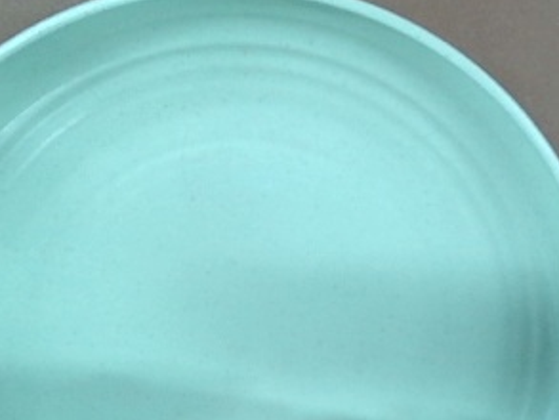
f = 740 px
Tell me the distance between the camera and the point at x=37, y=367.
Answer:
The point at x=37, y=367 is at a depth of 21.1 centimeters.
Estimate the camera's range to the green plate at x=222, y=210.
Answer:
Relative to the camera, the green plate at x=222, y=210 sits at a depth of 20.6 centimeters.
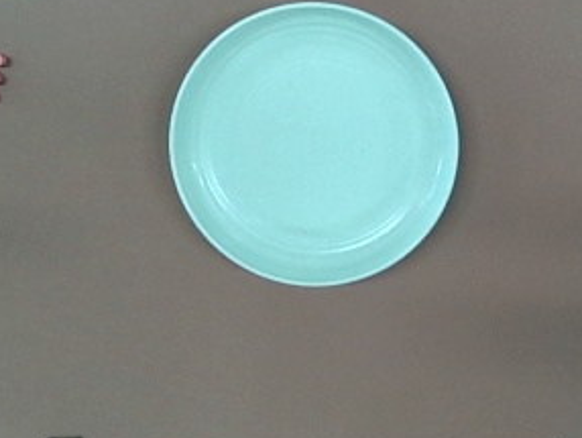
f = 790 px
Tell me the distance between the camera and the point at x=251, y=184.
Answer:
The point at x=251, y=184 is at a depth of 57.5 centimeters.
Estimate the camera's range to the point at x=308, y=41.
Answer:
Relative to the camera, the point at x=308, y=41 sits at a depth of 54.1 centimeters.
